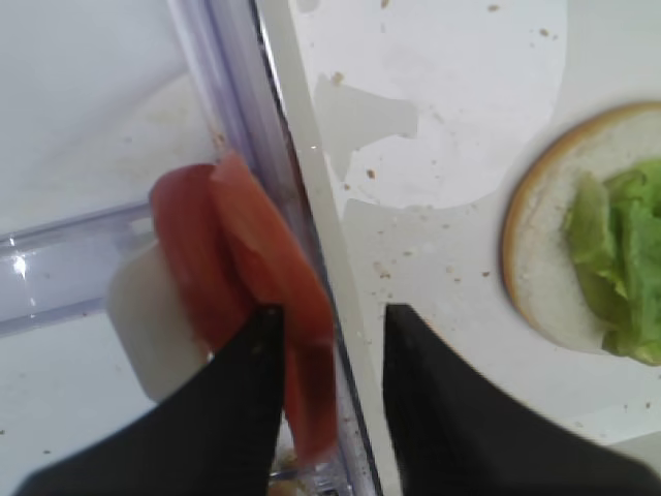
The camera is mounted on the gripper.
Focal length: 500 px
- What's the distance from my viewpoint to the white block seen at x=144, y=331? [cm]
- Approx. 11.9 centimetres.
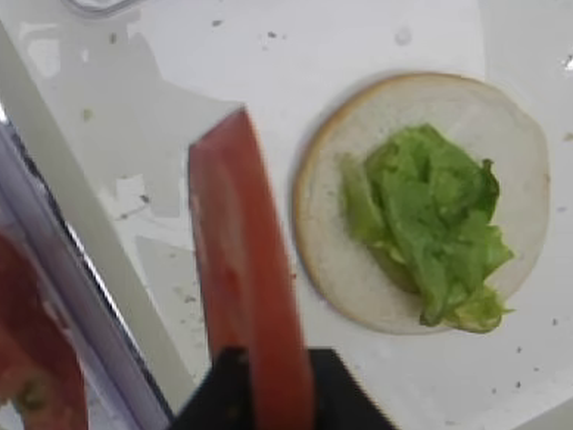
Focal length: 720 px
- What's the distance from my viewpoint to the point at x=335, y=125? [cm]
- Approx. 23.9 centimetres.
